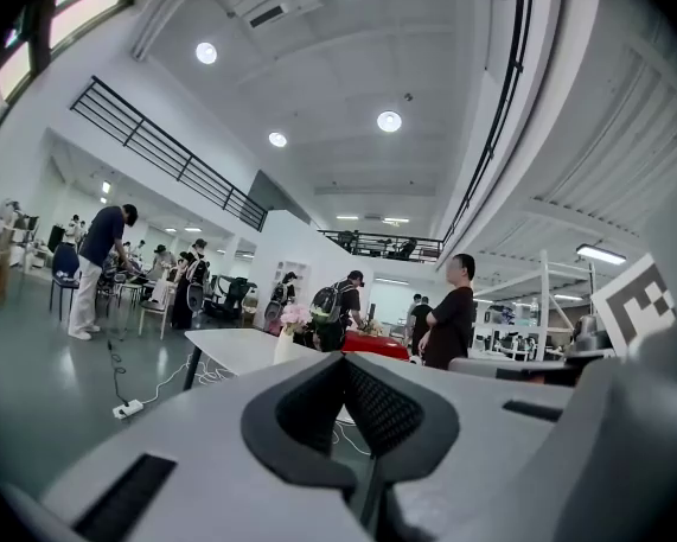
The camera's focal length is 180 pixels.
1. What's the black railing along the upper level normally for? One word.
Safety
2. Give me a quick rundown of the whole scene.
It's a bright, high-ceilinged indoor workspace with white walls, a grey-green floor and a railed upper level. Several people are standing around, some leaning over tables or wearing backpacks. The robot's dark gripper fingers are in the foreground.
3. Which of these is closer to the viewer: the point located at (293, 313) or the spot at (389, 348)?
It's the point located at (293, 313).
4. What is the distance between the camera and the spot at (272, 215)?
It's 5.47 m away.
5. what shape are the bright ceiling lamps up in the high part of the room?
Round
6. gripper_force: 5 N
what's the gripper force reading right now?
The gripper force reads 5 N.
